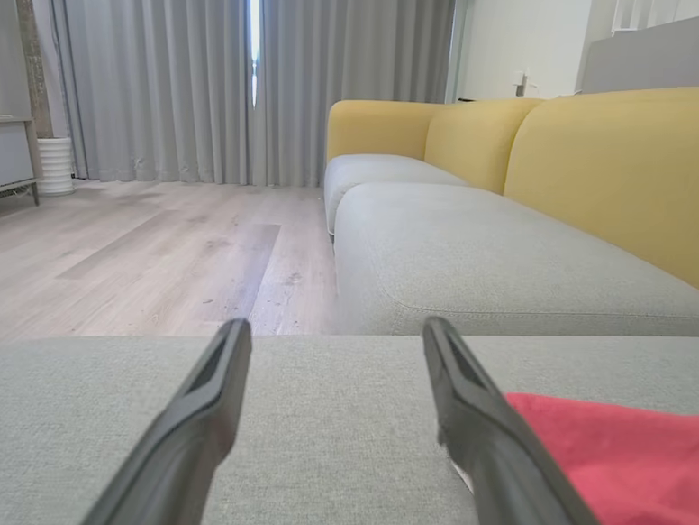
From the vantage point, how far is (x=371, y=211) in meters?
1.140

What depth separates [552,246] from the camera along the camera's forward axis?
0.806m

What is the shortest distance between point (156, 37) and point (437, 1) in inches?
81.87

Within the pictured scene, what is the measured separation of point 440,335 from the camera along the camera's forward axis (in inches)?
3.94

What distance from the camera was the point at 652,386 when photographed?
0.348 m

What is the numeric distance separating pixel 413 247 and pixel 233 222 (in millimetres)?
1766

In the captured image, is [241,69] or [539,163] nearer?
[539,163]

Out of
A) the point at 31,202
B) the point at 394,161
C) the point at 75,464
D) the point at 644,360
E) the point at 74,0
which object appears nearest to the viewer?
the point at 75,464

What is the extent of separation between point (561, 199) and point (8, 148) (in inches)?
102.68

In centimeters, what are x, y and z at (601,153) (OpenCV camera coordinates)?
(61.1, -26.3, 110.4)

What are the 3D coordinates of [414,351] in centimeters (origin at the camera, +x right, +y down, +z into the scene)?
(6.0, 8.2, 40.5)

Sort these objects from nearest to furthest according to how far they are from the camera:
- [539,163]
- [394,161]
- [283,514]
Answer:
[283,514] → [539,163] → [394,161]

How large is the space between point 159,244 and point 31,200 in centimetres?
135.2

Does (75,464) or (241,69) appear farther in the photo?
(241,69)

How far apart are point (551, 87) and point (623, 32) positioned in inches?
15.97

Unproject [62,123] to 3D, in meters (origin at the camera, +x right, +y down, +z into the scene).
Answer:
(-2.213, -1.077, 3.359)

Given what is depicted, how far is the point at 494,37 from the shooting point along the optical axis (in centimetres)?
259.7

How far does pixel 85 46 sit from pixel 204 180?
1.256m

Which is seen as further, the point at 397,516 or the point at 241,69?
the point at 241,69

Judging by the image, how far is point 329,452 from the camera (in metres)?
0.259

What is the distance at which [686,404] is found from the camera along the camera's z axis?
32.4cm

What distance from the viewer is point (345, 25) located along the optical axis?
11.029 feet

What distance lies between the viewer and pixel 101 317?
1226 millimetres
